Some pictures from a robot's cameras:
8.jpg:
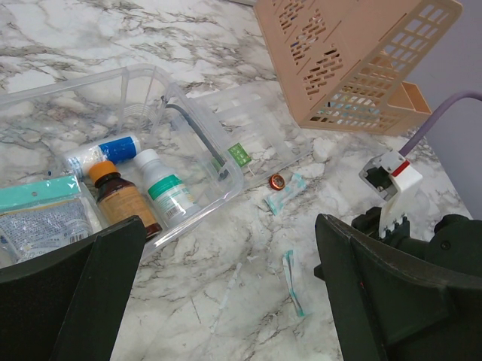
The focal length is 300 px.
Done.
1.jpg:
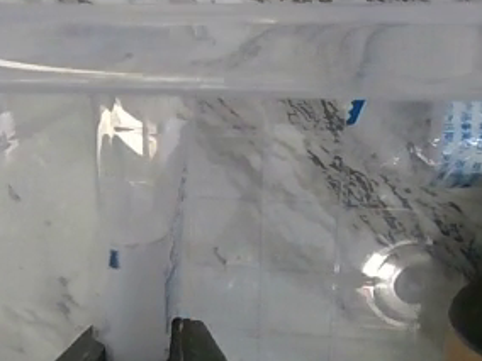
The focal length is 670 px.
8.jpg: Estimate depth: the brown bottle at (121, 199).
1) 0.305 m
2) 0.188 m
1)
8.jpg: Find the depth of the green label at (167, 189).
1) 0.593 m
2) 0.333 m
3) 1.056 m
2)
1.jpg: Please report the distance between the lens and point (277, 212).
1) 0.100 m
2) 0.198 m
2)
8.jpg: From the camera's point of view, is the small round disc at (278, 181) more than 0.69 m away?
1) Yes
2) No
2)
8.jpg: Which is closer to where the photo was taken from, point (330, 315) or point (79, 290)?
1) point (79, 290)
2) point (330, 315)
1)
